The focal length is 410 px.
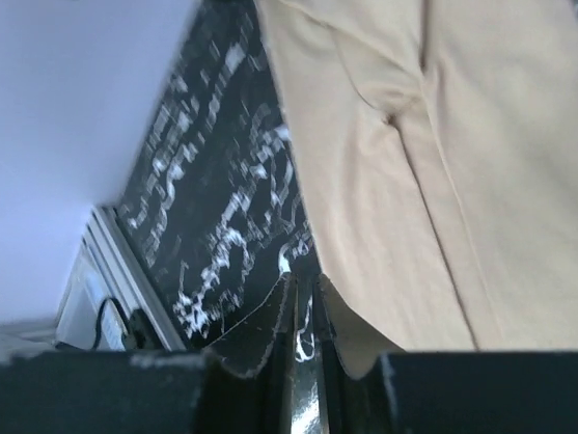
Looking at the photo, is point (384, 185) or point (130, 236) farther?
point (130, 236)

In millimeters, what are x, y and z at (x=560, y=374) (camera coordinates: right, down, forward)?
(22, 13, 32)

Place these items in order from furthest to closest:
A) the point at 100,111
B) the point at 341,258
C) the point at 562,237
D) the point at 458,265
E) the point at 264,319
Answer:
1. the point at 100,111
2. the point at 341,258
3. the point at 458,265
4. the point at 562,237
5. the point at 264,319

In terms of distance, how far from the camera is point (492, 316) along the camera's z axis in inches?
10.27

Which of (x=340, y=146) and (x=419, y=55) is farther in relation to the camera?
(x=340, y=146)

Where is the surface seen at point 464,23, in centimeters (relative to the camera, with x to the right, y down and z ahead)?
(12.4, -13.7, 28.3)

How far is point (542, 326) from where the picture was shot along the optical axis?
241mm

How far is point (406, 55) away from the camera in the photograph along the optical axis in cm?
30.4

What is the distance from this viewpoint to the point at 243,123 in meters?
0.441

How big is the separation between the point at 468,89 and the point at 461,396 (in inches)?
11.46

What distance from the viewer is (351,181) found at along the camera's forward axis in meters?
0.335

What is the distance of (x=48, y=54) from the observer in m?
0.501

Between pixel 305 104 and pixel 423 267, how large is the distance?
7.14 inches

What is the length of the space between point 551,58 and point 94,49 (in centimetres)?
50.5

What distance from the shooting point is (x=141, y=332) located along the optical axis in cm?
55.6

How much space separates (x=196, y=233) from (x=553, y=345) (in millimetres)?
378

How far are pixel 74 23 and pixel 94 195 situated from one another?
0.269 meters

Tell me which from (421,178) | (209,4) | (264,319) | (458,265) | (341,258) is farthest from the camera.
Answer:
(209,4)

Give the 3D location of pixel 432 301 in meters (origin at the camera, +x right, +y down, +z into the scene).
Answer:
(0.104, 0.062, 0.289)

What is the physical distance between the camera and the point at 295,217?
38.6 cm

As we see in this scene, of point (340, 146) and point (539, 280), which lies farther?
point (340, 146)

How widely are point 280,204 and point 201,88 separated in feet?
0.637

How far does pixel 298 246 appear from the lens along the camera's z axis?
383mm
